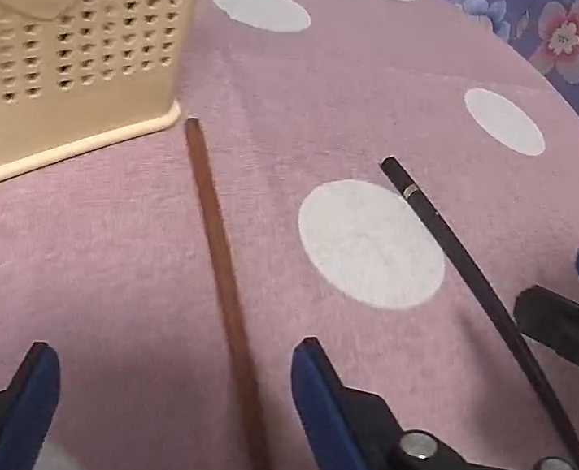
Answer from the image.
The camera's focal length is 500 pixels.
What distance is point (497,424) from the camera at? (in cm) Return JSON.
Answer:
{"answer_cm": 17.9}
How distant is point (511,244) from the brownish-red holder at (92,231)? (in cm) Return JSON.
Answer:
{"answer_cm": null}
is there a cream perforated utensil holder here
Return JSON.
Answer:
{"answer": true}
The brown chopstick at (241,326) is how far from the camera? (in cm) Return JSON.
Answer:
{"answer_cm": 17.1}
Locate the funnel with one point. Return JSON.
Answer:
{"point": null}
